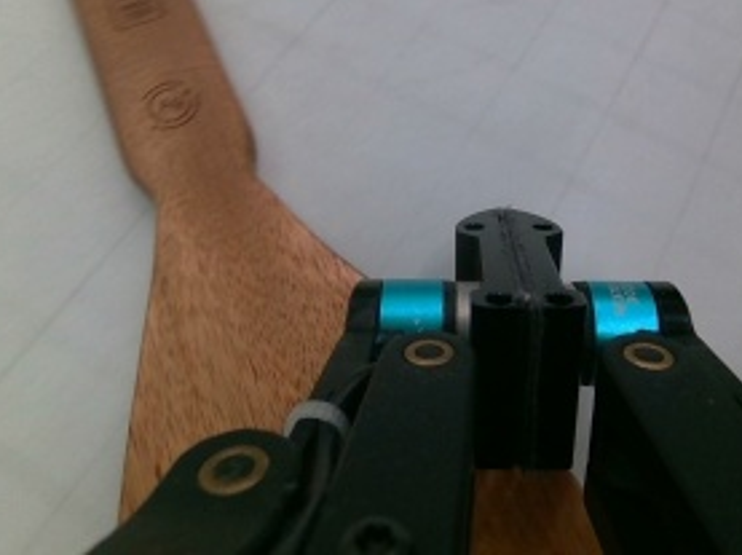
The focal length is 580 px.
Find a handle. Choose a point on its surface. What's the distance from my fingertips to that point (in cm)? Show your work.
Where the fingertips would meet: at (497, 271), depth ≈ 11.4 cm
Handle: at (170, 92), depth ≈ 12.5 cm
Ahead = object depth − fingertip depth = 12.5 − 11.4 = 1.1 cm
Right of the fingertips ≈ -6.9 cm
Down from the fingertips ≈ -3.8 cm
Straight-line distance = √(ahead² + right² + down²) = √(1.1² + (-6.9)² + (-3.8)²) = 8.0 cm
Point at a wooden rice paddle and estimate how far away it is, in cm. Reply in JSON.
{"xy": [253, 285], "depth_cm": 10.9}
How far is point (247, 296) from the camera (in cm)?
10.9
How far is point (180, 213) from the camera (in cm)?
11.4
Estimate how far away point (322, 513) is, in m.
0.046
